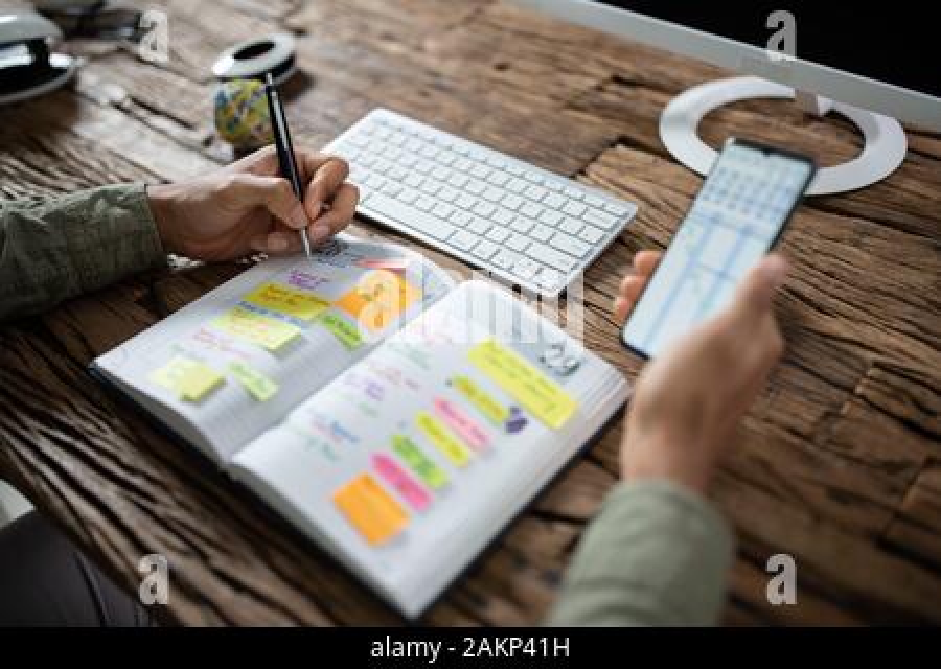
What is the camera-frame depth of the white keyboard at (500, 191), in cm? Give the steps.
Opposite edges: (327, 144), (602, 253)
Real size across the view ≈ 30.6 cm
Apparent size = sqrt((602 - 327)^2 + (253 - 144)^2) = 296 px
Focal length ≈ 820 px
Depth = focal length * real size / apparent size = 820 * 30.6 / 296 = 84.8 cm
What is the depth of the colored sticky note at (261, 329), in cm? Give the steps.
Opposite edges: (219, 315), (291, 342)
Real size across the view ≈ 6.6 cm
Apparent size = sqrt((291 - 219)^2 + (342 - 315)^2) = 77 px
Depth = focal length * real size / apparent size = 820 * 6.6 / 77 = 70.3 cm
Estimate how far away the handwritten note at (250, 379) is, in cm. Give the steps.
Opposite edges: (231, 362), (272, 397)
Real size across the view ≈ 4.2 cm
Apparent size = sqrt((272 - 231)^2 + (397 - 362)^2) = 54 px
Depth = focal length * real size / apparent size = 820 * 4.2 / 54 = 63.8 cm
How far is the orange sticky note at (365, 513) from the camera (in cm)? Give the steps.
Opposite edges: (346, 483), (398, 535)
Real size across the view ≈ 5.1 cm
Apparent size = sqrt((398 - 346)^2 + (535 - 483)^2) = 74 px
Depth = focal length * real size / apparent size = 820 * 5.1 / 74 = 56.5 cm
